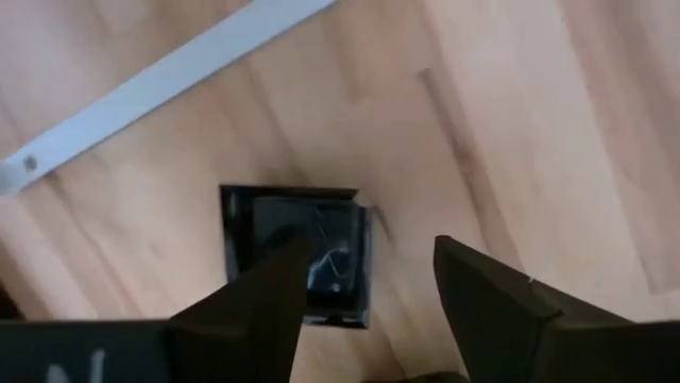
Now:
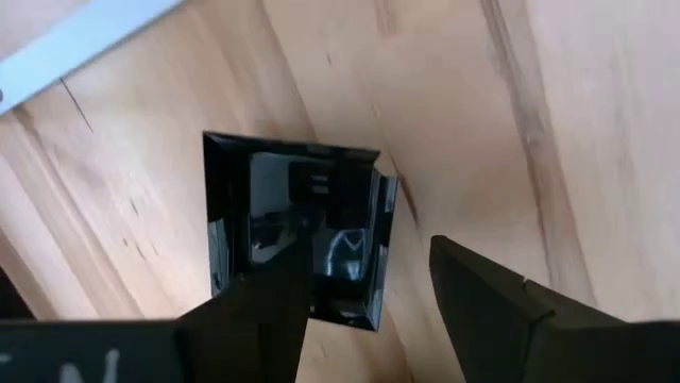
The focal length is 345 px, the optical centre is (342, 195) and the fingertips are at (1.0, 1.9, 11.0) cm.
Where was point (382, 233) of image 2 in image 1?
[364, 252]
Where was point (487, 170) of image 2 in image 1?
[438, 194]
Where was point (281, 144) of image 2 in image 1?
[279, 189]
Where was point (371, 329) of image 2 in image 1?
[362, 327]
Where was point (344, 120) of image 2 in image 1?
[326, 165]
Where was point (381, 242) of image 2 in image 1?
[365, 259]
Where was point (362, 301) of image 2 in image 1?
[354, 305]
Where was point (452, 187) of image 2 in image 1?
[413, 210]
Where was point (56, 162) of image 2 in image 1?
[83, 216]
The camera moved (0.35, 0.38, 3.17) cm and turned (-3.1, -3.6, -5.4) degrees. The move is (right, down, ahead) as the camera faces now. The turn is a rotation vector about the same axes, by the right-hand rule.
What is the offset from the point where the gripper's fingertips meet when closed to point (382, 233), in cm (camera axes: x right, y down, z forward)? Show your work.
In image 1: (364, 252)
Lens distortion: small
With the camera's turn undone = (364, 252) rotated by (3.1, 3.6, 5.4) degrees = (381, 236)
Shift in y = 236 - 233 = 3 px, too small to triangulate
Estimated depth ~ 10.8 cm
Right of the camera = (x - centre x) * depth / focal length = (382 - 342) * 10.8 / 345 = 1.3 cm
Down from the camera = (y - centre y) * depth / focal length = (233 - 195) * 10.8 / 345 = 1.2 cm
Offset = (right, down, depth) - fingertips = (1.3, 1.2, 10.8) - (1.0, 1.9, 11.0) = (0.3, -0.7, -0.2) cm
Between the fingers? yes
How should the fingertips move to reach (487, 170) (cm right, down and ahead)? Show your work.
In image 1: (438, 194)
Lens distortion: small
With the camera's turn undone = (438, 194) rotated by (3.1, 3.6, 5.4) degrees = (462, 185)
Shift in x = 462 - 487 = -25 px
Pixels from centre = 462 - 342 = 120 px
Depth = (focal length * move right - pixels from centre * move ahead) / shift = (345 * 0.35 - 120 * 3.17) / (-25) = (120.75 - 380.4) / (-25) = -259.65 / (-25) = 10.4 cm
Right of the camera = (x - centre x) * depth / focal length = (487 - 342) * 10.4 / 345 = 4.4 cm
Down from the camera = (y - centre y) * depth / focal length = (170 - 195) * 10.4 / 345 = -0.8 cm
Offset = (right, down, depth) - fingertips = (4.4, -0.8, 10.4) - (1.0, 1.9, 11.0) = (3.4, -2.7, -0.6) cm
Between the fingers? no
